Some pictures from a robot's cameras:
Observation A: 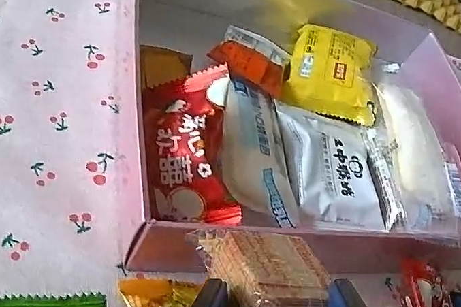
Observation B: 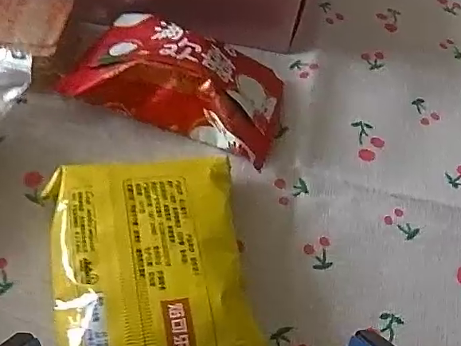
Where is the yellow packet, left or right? left
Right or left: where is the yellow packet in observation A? right
